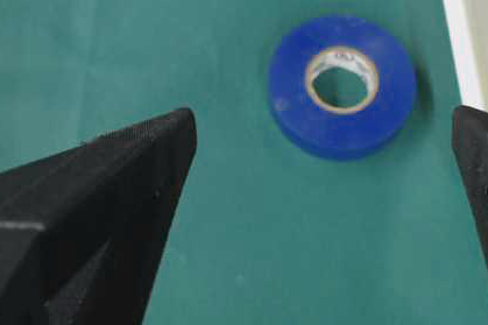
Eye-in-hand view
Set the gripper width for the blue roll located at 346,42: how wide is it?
72 mm

